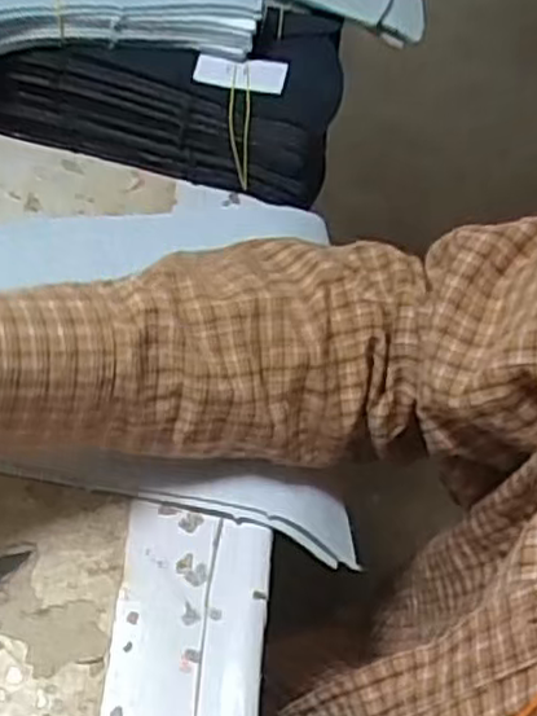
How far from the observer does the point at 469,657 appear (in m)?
0.269

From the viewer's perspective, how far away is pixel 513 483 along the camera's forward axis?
350mm

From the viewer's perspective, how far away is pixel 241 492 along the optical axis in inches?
14.56

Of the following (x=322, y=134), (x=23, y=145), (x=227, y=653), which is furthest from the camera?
(x=23, y=145)

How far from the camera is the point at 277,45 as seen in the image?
0.476 metres

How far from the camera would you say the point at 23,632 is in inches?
12.87

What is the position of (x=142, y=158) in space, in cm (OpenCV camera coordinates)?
(-7.1, -10.9, 48.4)

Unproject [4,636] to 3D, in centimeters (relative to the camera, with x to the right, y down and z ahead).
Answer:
(-10.6, 11.2, 32.5)

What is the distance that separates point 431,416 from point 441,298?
4.9cm

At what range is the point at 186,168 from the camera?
480mm

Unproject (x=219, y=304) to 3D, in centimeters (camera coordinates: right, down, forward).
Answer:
(-2.0, -2.0, 33.8)

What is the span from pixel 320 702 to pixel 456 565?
0.378ft

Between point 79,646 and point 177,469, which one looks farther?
point 177,469

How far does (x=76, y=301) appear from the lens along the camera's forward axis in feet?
0.998

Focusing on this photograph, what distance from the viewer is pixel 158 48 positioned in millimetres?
461

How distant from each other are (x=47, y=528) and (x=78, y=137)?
235 mm

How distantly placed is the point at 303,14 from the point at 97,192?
5.79 inches

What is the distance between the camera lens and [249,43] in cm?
45.9

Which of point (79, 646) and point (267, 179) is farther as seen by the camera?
point (267, 179)

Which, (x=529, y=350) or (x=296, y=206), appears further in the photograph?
(x=296, y=206)

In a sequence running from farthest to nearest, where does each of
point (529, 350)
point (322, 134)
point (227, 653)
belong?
point (322, 134)
point (227, 653)
point (529, 350)

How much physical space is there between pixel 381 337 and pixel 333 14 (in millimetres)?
215

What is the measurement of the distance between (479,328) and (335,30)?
224mm
